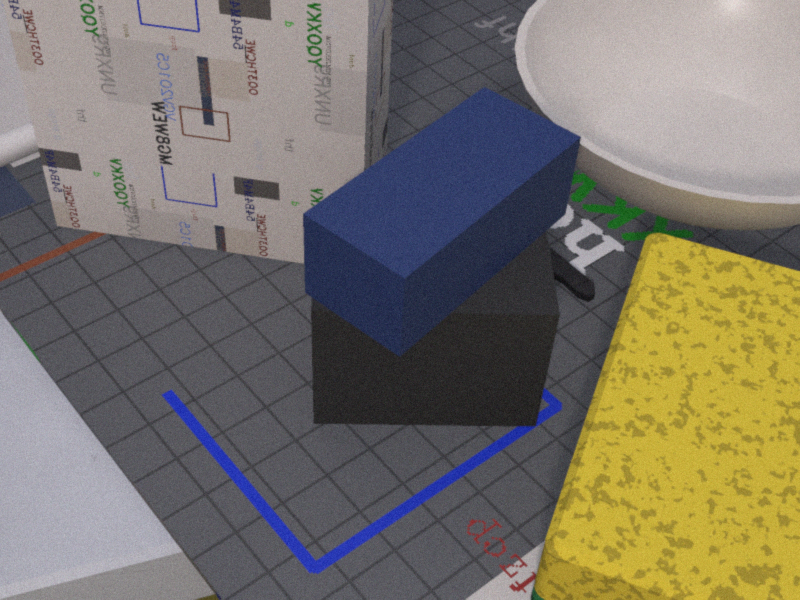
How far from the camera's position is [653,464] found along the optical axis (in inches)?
9.79

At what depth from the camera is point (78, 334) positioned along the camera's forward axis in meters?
0.305

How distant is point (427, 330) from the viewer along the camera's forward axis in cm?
25.2

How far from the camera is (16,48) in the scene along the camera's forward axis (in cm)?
28.8

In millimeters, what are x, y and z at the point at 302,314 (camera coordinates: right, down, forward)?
(-28, 4, 314)

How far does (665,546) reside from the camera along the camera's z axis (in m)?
0.234

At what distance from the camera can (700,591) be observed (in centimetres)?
22.7

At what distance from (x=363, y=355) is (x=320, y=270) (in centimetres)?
2.8

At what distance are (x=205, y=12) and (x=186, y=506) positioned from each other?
120 millimetres

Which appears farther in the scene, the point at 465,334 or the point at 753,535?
the point at 465,334

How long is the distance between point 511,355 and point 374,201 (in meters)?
0.053

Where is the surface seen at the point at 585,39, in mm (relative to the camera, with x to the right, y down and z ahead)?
(64, -89, 381)

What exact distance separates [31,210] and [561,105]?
6.75 inches

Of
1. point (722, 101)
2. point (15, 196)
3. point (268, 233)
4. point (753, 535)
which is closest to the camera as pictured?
point (753, 535)

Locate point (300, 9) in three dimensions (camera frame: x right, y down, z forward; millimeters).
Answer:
(-24, -69, 265)

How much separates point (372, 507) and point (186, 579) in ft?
0.163

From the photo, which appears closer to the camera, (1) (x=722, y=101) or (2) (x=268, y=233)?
(2) (x=268, y=233)

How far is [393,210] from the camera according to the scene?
244mm

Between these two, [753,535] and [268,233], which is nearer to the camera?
[753,535]

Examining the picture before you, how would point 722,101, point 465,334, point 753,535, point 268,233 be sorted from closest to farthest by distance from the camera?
point 753,535 < point 465,334 < point 268,233 < point 722,101

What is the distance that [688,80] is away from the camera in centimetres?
39.2

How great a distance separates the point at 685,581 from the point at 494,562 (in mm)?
49

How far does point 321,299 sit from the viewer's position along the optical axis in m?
0.257
